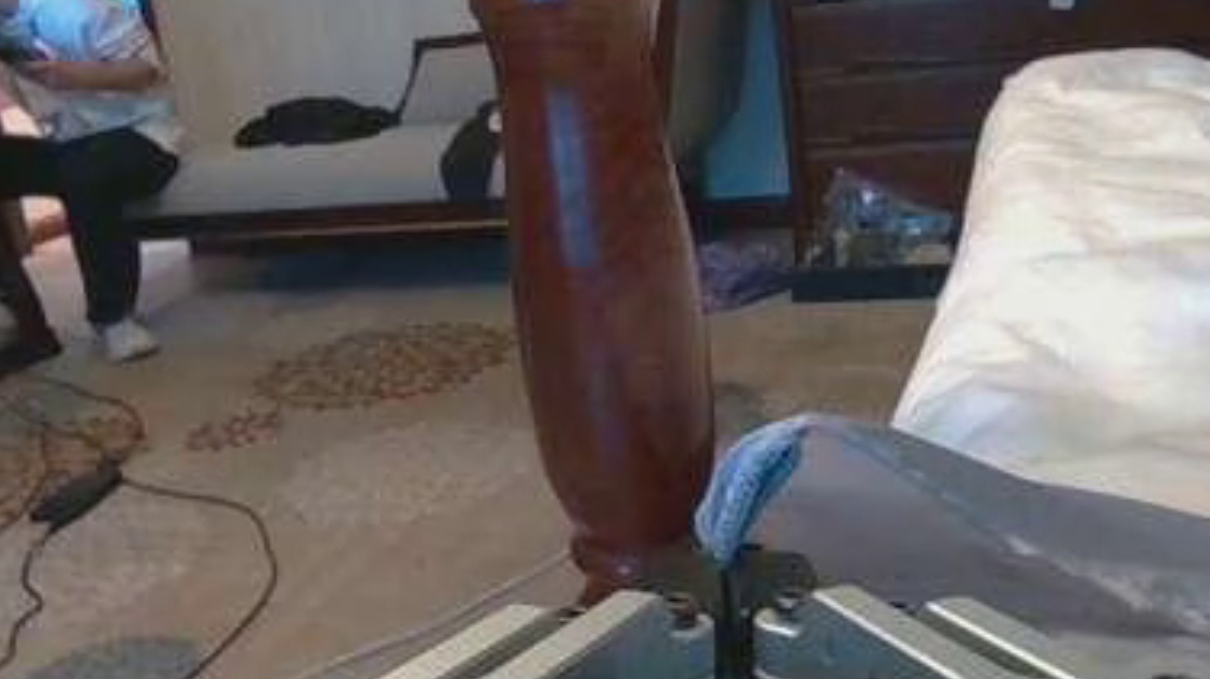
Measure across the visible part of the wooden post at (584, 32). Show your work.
Actual size ≈ 7.8 cm
Edges: (493, 46), (649, 23)
Size in pixels = √((649 - 493)² + (46 - 23)²) = 158 px
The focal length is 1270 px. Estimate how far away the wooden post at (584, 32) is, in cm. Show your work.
Depth = focal length · actual size / size in pixels = 1270 · 7.8 / 158 = 62.7 cm
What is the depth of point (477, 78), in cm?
375.3
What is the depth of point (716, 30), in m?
3.215
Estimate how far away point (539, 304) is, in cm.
63.3
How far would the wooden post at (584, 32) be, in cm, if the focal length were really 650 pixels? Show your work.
Depth = focal length · actual size / size in pixels = 650 · 7.8 / 158 = 32.1 cm
